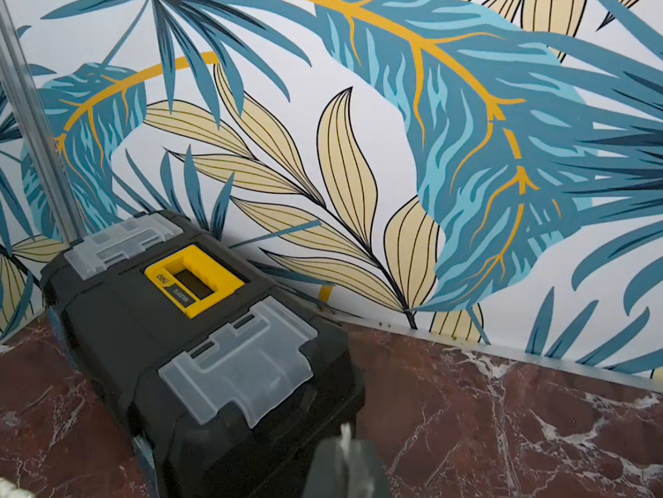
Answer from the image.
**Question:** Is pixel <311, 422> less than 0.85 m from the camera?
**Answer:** Yep

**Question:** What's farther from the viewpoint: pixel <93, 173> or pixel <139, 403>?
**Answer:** That would be pixel <93, 173>.

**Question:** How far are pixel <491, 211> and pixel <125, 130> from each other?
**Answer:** Approximately 0.589 m.

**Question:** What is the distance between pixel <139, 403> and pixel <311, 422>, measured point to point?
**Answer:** Just about 0.156 m.

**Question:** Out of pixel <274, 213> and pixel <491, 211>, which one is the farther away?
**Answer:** I'd go with pixel <274, 213>.

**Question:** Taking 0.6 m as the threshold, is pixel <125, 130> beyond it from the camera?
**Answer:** Yep

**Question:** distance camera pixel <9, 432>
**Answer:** The camera is 0.625 m from pixel <9, 432>.

